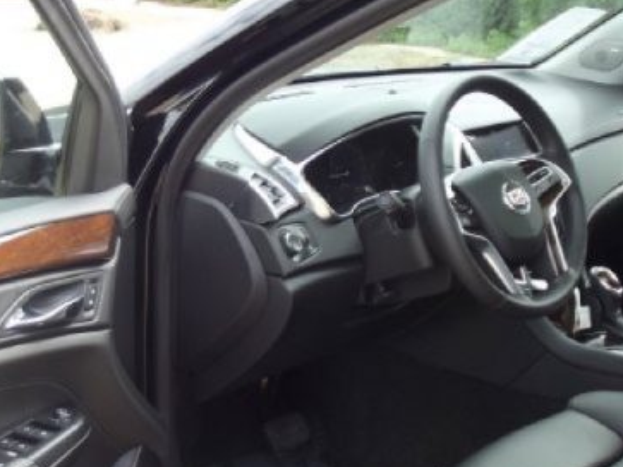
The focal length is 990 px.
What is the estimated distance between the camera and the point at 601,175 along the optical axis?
324 cm

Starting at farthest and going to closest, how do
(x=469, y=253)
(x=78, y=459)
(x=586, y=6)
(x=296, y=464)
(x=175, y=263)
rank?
(x=586, y=6), (x=296, y=464), (x=469, y=253), (x=175, y=263), (x=78, y=459)

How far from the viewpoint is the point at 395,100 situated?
2591 millimetres

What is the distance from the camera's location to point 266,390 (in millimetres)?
2616

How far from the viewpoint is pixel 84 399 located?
1.55 metres

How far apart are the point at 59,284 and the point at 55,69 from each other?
0.33 m

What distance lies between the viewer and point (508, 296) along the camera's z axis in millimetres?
2190

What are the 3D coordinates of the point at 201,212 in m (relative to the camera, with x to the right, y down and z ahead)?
(-0.23, -0.04, 2.03)

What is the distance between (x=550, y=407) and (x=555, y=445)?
74cm

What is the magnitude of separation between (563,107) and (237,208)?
1567mm

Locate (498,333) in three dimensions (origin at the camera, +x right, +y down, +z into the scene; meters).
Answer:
(0.49, 0.27, 2.66)

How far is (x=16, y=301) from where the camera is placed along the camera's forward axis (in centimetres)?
138

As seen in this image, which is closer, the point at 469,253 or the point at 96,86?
the point at 96,86

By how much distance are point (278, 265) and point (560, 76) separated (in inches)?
70.0

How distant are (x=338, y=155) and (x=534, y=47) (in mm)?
1506

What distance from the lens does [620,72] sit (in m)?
3.50

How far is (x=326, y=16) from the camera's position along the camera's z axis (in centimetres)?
157

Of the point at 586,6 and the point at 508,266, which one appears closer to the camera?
the point at 508,266

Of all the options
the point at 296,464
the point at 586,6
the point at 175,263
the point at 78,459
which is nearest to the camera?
the point at 78,459

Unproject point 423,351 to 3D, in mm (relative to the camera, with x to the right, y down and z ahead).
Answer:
(303, 325, 2739)

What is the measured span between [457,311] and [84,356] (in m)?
1.40

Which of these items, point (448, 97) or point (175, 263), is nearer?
point (175, 263)

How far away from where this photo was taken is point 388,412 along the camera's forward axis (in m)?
2.70
